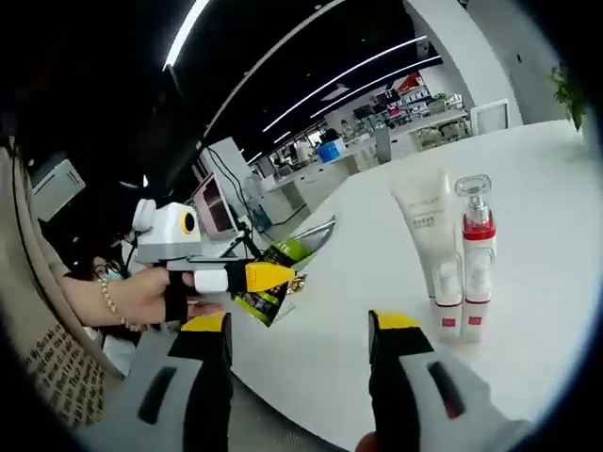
Guess how far the spot at pixel (394, 74) is from the lens.
~370 cm
Assess if the spot at pixel (438, 333) is at a larger distance from the camera than the spot at pixel (266, 132).
No
Check whether the spot at pixel (288, 337) lies at a greater depth than the spot at pixel (393, 327).
Yes
How far is the spot at pixel (266, 132) away from the spot at pixel (288, 337)?
~577 cm
Which would the camera see as farther away: the spot at pixel (294, 140) or the spot at pixel (183, 162)?
The spot at pixel (294, 140)
how far apart the spot at pixel (393, 327) and the spot at pixel (394, 74)
~600 cm
